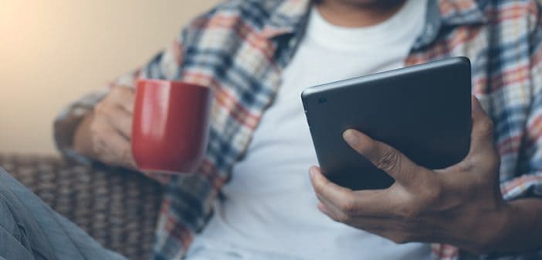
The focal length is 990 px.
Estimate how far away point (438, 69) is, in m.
0.820
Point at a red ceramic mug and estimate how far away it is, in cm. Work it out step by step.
Pixel: (170, 125)
Edges: (164, 172), (175, 81)
Span in the image = √((175 − 164)² + (172 − 81)²) = 92 px
Physical span ≈ 8.7 cm
Distance from the camera = focal length × physical span / span in the image = 990 × 8.7 / 92 = 93.6 cm
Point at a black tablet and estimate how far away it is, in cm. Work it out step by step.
Pixel: (392, 119)
Edges: (313, 138), (469, 99)
Span in the image = √((469 − 313)² + (138 − 99)²) = 161 px
Physical span ≈ 13.9 cm
Distance from the camera = focal length × physical span / span in the image = 990 × 13.9 / 161 = 85.5 cm
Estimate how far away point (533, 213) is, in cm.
97.1
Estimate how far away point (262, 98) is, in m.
1.141
